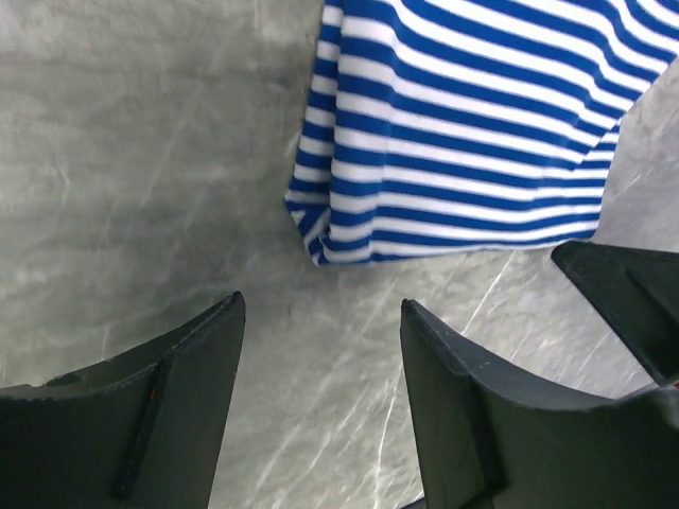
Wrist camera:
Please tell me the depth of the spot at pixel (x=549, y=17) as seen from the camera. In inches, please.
5.9 in
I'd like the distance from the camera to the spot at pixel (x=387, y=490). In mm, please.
285 mm
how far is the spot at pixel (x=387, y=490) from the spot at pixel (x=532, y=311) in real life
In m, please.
0.159 m
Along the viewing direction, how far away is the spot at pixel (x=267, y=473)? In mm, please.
208 mm
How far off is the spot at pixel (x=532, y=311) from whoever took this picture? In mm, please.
284 mm
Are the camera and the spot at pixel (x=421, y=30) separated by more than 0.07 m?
Yes
